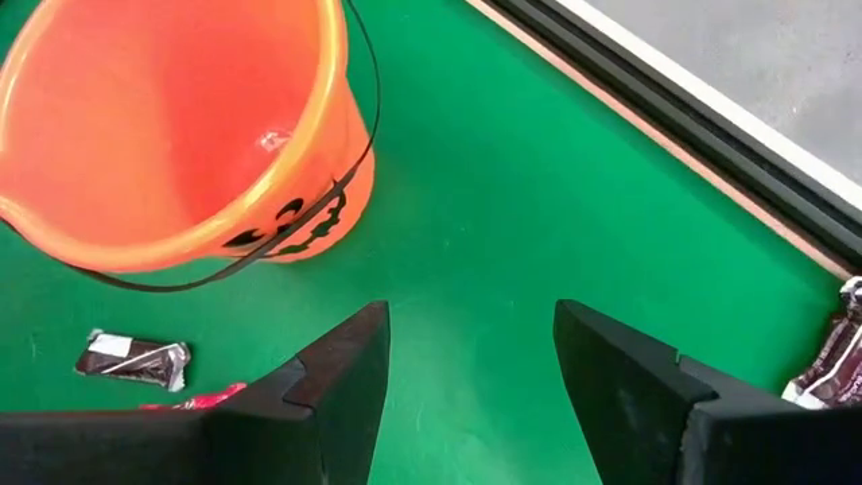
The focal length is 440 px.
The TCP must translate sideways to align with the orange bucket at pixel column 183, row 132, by 16.5 cm to the left.
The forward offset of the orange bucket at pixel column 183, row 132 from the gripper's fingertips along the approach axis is 17.2 cm.
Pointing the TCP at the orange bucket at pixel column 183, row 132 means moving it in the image up.
